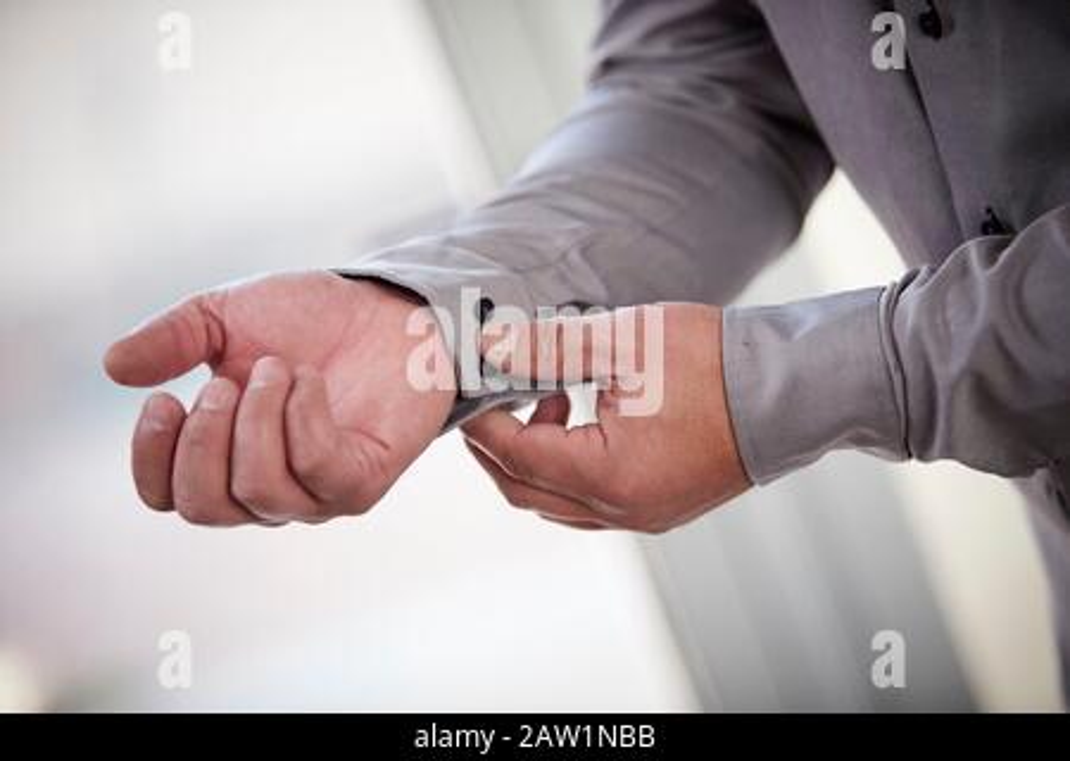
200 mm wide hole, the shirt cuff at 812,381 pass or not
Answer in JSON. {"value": true}
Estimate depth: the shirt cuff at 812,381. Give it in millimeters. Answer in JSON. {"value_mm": 697}
